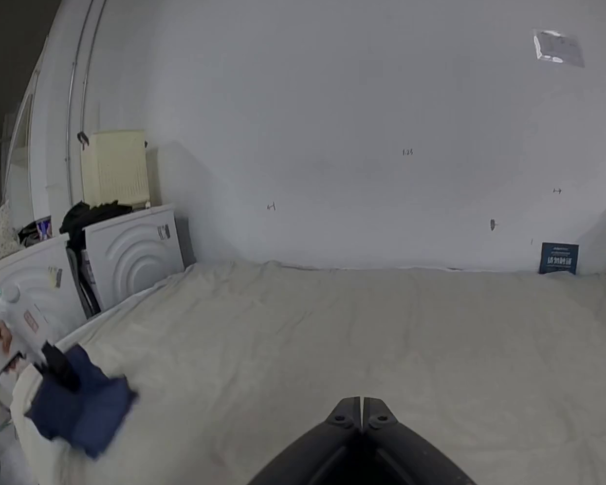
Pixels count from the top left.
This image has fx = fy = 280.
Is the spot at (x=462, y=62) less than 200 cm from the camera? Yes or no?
yes
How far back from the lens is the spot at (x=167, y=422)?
37.9 cm
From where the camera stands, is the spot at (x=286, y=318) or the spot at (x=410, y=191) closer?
the spot at (x=286, y=318)
